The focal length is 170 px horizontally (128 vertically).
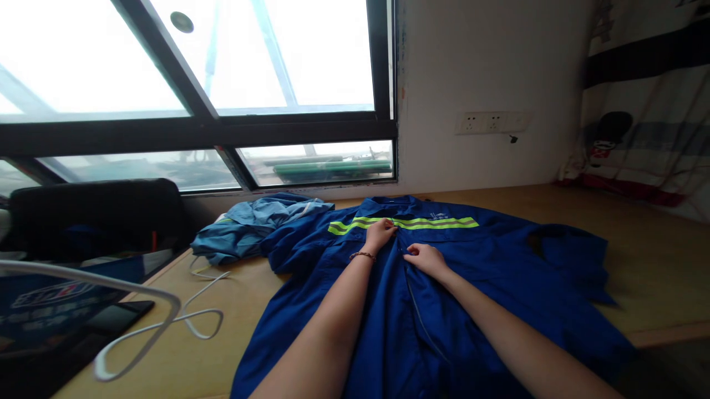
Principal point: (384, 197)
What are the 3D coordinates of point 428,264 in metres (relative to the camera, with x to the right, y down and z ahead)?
(0.083, 0.170, 0.329)

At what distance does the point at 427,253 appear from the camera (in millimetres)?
353

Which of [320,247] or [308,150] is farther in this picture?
[308,150]

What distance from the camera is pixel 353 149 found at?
4.074 feet

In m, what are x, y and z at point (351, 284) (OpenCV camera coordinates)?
(-0.053, 0.183, 0.272)

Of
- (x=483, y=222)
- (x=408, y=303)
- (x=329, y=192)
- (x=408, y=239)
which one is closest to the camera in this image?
(x=408, y=303)

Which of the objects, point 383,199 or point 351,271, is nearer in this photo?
point 351,271

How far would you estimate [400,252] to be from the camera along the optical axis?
1.322 ft

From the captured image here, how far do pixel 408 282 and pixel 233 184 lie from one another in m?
0.83

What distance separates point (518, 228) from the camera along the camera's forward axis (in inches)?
18.52

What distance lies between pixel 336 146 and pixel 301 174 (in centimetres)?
64.4

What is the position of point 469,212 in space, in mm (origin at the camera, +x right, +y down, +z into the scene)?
(281, 68, 572)

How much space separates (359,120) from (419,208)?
0.45 m

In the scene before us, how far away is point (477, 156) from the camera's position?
68.0cm

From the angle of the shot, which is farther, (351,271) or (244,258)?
(244,258)

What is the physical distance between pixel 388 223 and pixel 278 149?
1230mm

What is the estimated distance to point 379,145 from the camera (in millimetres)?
1125

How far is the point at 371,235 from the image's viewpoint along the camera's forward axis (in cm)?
42.4

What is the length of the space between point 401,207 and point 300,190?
0.42 m

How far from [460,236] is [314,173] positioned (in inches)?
23.53

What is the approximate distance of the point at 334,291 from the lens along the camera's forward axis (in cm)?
26.3

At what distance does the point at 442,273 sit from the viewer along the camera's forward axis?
1.017 ft

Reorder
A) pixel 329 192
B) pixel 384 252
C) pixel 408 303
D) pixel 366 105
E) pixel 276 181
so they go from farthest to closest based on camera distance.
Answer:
pixel 276 181 → pixel 329 192 → pixel 366 105 → pixel 384 252 → pixel 408 303
